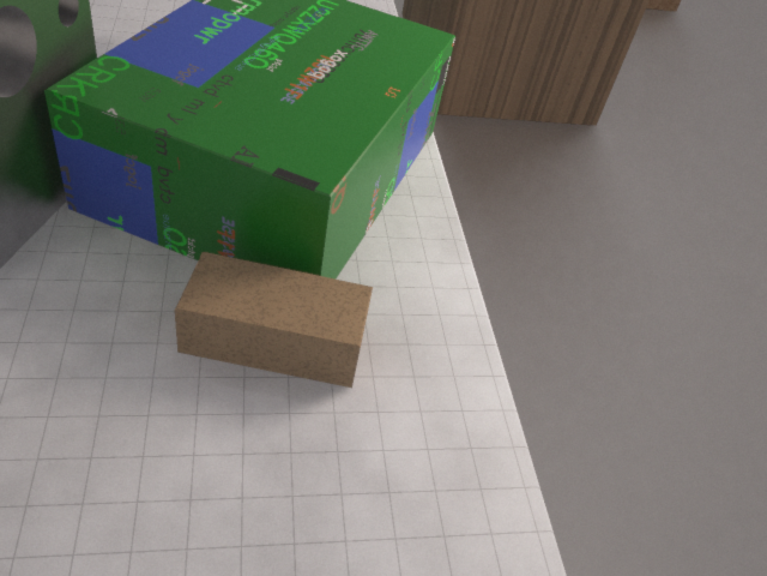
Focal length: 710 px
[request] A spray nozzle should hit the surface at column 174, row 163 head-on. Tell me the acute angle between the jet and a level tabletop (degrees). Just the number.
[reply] 0
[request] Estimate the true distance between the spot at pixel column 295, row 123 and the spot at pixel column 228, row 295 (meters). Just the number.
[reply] 0.09
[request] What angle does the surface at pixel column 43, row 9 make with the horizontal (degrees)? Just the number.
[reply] 90
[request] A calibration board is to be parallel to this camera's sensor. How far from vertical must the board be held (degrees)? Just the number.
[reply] 44
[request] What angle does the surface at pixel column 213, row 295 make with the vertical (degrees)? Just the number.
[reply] 90
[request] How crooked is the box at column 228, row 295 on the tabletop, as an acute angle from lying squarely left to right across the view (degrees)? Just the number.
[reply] 8
